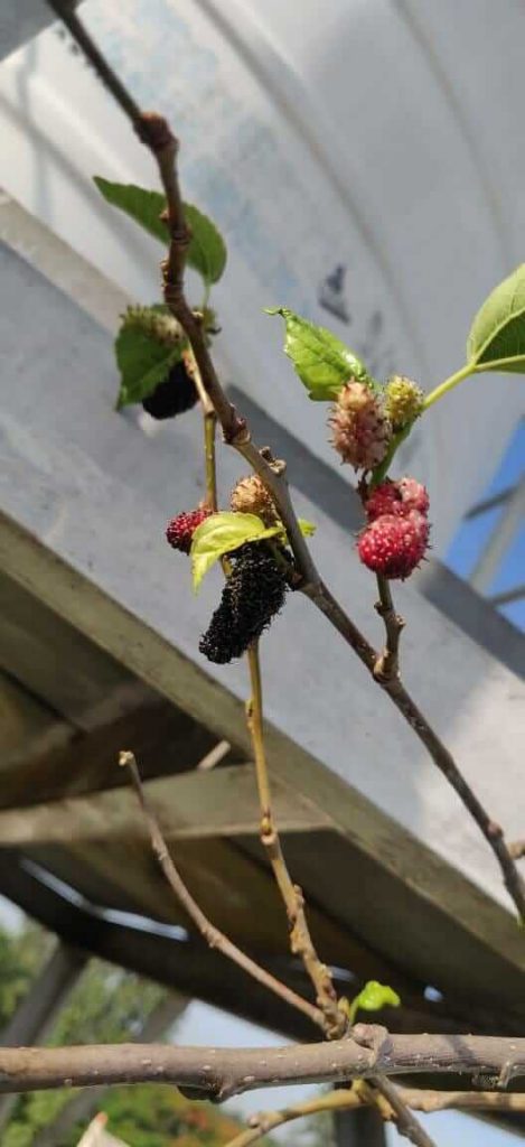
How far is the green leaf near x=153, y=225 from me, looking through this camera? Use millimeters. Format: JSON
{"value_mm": 360}
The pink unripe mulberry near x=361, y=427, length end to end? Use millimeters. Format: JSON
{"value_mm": 17}
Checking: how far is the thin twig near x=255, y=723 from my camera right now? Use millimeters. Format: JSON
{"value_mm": 378}
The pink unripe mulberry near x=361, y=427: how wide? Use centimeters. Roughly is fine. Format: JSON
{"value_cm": 1}
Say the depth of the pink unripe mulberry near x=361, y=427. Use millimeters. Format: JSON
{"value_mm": 277}
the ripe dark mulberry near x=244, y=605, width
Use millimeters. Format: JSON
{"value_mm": 11}
